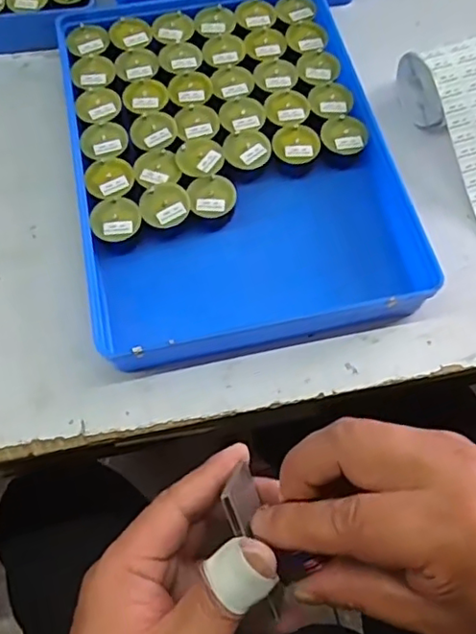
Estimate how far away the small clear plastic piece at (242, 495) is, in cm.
28.0
